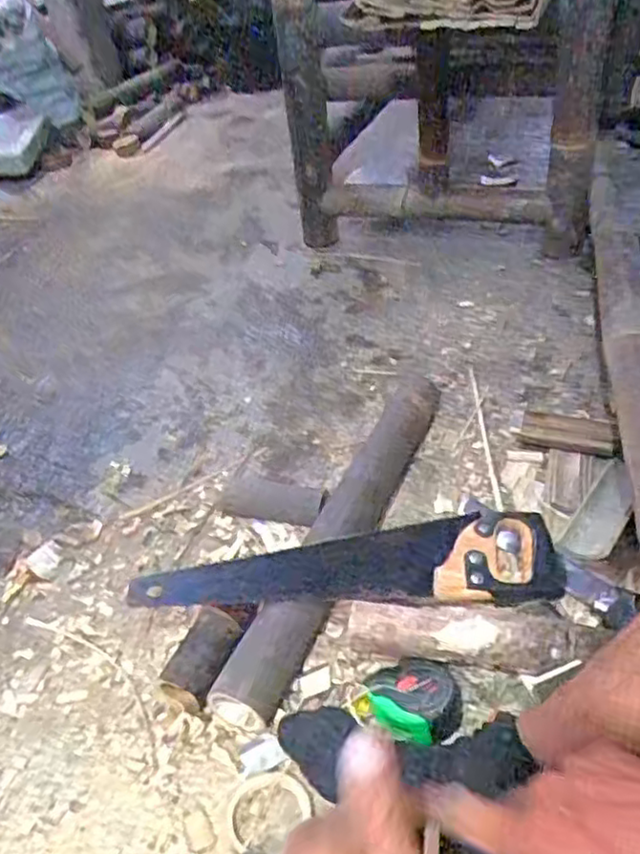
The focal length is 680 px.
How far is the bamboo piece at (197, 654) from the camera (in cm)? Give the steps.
Edge pixels: (224, 611), (174, 703)
True size ~ 11.0 cm
Size in the image = sqrt((224 - 174)**2 + (703 - 611)**2) = 105 px
Distance from the camera = focal length * true size / size in the image = 680 * 11.0 / 105 = 71.2 cm
